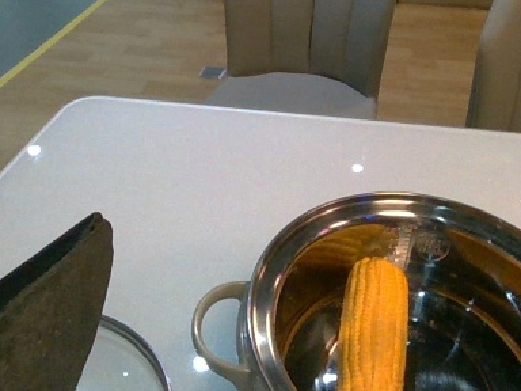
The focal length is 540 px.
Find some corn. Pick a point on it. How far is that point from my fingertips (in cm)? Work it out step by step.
Where the fingertips would meet: pixel (331, 237), depth ≈ 10.2 cm
Corn: pixel (373, 326), depth ≈ 37.3 cm
Ahead = object depth - fingertip depth = 37.3 - 10.2 = 27.1 cm
Right of the fingertips ≈ 5.3 cm
Down from the fingertips ≈ 11.9 cm
Total distance = sqrt(ahead^2 + right^2 + down^2) = sqrt(27.1^2 + 5.3^2 + 11.9^2) = 30.1 cm
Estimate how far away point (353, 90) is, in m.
1.554
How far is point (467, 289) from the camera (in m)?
0.435
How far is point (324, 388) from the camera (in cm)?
41.6
